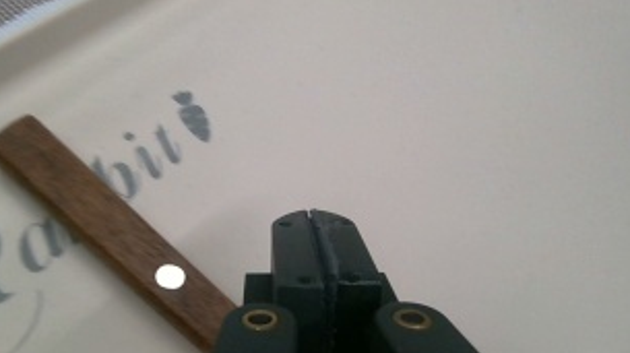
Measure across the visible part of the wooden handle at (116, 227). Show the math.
Physical span ≈ 1.4 cm
Edges: (95, 251), (132, 210)
Span in the image = √((132 − 95)² + (251 − 210)²) = 55 px
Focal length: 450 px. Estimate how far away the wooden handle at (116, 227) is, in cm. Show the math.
Distance from the camera = focal length × physical span / span in the image = 450 × 1.4 / 55 = 11.5 cm
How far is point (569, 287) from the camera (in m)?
0.144
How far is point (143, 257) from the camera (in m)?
0.114
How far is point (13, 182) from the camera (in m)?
0.121
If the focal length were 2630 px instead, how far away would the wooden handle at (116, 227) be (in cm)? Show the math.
Distance from the camera = focal length × physical span / span in the image = 2630 × 1.4 / 55 = 66.9 cm
